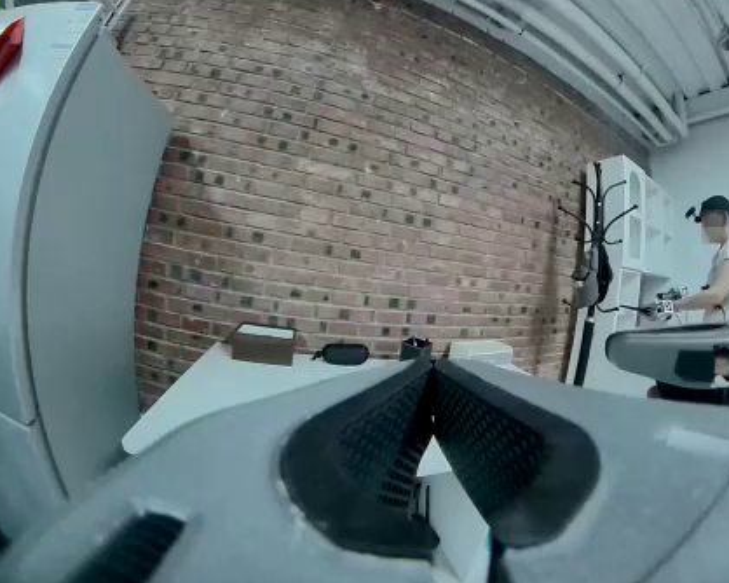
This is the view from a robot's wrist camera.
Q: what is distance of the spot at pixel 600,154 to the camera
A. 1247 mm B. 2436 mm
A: A. 1247 mm
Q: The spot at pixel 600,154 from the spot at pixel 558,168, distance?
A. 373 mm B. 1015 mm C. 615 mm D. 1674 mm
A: C. 615 mm
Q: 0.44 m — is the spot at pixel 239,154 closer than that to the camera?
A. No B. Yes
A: A. No
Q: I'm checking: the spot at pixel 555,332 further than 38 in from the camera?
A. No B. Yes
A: B. Yes
